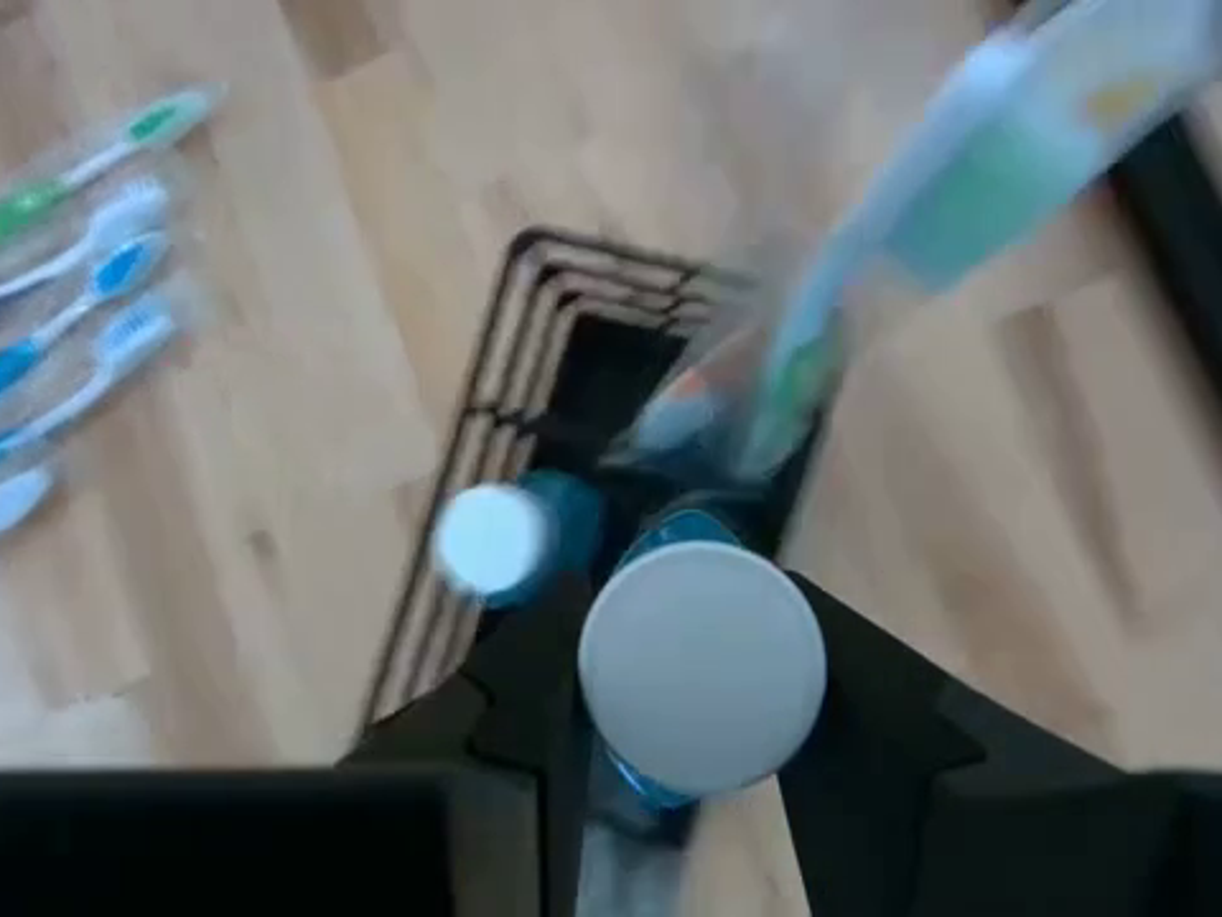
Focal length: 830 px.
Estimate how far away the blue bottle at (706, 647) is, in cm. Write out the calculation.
Physical size ≈ 2.2 cm
Opposite edges: (596, 720), (796, 589)
Apparent size = √((796 − 596)² + (720 − 589)²) = 239 px
Distance from the camera = focal length × physical size / apparent size = 830 × 2.2 / 239 = 7.6 cm
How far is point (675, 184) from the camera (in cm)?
27.7
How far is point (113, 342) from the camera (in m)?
0.297
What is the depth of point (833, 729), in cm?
7.6
